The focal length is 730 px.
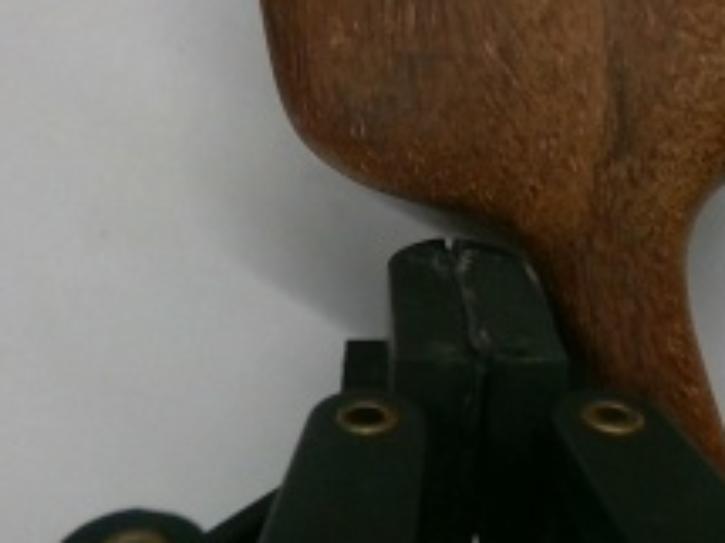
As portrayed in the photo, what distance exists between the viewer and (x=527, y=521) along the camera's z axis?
0.250 ft

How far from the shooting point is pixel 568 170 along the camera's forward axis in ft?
0.257

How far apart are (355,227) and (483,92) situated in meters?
0.050

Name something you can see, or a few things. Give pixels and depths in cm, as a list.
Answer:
- hairbrush (551, 21): 7.8 cm

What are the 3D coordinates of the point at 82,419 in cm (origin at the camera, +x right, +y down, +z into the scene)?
(-4.5, 2.4, 12.1)

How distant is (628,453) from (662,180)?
1.19 inches

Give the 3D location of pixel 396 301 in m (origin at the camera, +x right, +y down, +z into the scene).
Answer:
(0.004, 0.003, 0.084)

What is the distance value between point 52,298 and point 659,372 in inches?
3.89

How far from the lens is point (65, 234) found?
131mm

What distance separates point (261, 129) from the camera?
13.4 centimetres

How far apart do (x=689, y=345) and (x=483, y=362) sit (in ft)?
0.080

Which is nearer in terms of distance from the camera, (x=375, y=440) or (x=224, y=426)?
(x=375, y=440)

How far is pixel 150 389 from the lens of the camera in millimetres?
121

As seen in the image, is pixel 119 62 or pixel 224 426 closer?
pixel 224 426

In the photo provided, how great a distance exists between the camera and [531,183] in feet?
0.261

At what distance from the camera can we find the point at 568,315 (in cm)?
8.2

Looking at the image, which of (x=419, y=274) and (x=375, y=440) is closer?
(x=375, y=440)

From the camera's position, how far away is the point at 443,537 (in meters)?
0.078
